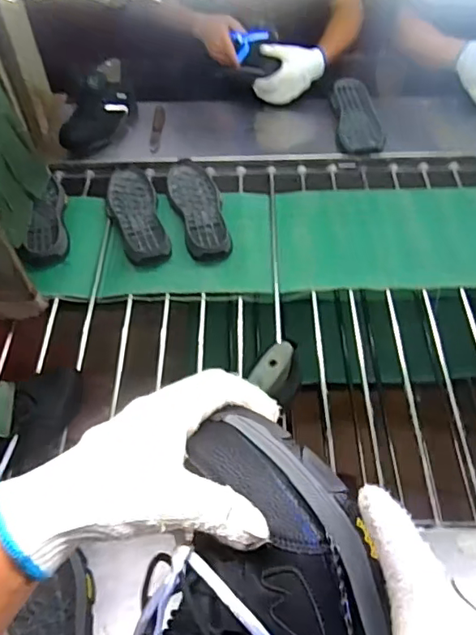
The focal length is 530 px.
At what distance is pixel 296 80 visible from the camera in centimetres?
124.6

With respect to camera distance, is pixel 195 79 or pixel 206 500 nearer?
pixel 206 500

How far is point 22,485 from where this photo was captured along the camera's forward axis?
30.9 cm

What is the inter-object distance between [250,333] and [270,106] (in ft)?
2.211

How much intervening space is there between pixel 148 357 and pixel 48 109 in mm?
709

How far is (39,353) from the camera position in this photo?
932 millimetres

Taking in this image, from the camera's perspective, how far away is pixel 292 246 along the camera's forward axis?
106.1cm

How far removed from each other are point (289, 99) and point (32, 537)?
118.9 cm

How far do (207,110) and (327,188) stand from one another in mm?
392

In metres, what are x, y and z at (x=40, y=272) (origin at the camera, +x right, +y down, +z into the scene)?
(-0.380, -0.088, 1.025)

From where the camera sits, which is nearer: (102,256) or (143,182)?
(102,256)

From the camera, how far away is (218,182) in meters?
1.214

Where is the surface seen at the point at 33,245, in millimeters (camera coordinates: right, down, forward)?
(-406, -143, 1055)

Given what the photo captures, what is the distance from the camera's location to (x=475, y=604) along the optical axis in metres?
0.652

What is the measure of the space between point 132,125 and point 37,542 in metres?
1.170

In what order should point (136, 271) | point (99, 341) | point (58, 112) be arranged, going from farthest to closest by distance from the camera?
point (58, 112) > point (136, 271) > point (99, 341)

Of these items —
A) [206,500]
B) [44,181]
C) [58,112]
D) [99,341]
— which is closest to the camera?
[206,500]

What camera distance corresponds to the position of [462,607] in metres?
0.644

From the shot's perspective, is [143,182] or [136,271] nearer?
[136,271]

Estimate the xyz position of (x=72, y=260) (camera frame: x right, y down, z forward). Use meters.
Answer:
(-0.331, -0.113, 1.061)

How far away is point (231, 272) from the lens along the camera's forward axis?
3.381ft

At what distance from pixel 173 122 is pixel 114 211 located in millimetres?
380

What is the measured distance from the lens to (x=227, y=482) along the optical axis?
0.311 metres
